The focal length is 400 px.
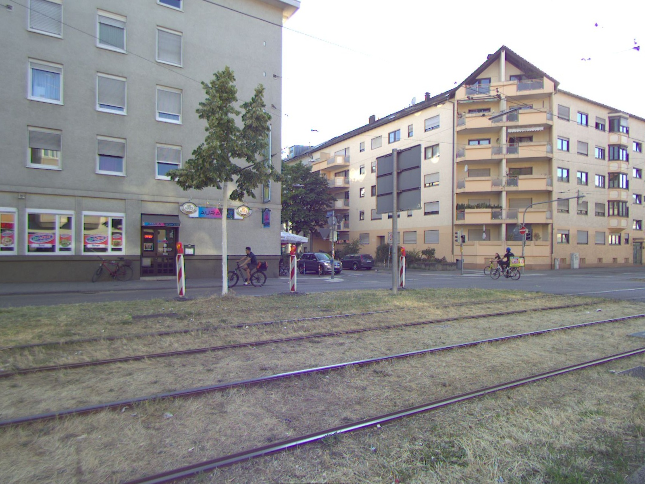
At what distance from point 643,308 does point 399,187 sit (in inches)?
258

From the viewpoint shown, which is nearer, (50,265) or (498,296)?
(498,296)

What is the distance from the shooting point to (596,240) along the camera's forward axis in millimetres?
40924

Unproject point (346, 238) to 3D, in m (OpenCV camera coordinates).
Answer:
(3.37, -0.50, 57.47)

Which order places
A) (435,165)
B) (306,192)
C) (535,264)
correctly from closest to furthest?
(535,264) → (435,165) → (306,192)

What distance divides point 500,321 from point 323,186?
137 feet

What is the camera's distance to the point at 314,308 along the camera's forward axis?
887 centimetres

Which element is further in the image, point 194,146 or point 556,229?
point 556,229

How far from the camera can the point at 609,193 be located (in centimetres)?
4147

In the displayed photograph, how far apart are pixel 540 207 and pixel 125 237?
3256 centimetres

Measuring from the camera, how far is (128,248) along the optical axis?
59.4 feet

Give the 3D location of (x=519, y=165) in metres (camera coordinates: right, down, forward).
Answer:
(18.27, -6.81, 37.27)

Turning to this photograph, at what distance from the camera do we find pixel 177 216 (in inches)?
761

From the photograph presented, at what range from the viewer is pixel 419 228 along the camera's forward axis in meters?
41.5

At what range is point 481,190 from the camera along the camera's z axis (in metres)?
37.3

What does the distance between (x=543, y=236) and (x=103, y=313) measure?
37.7 metres

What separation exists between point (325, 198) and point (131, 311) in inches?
1610

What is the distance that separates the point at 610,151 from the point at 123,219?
4609 centimetres

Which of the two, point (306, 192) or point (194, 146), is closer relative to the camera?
point (194, 146)

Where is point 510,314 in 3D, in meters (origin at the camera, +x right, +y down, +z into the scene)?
(4.06, 1.51, 8.64)

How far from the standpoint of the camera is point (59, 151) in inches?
659

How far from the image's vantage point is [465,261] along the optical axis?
36.8 meters

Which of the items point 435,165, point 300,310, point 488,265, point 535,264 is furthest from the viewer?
point 435,165
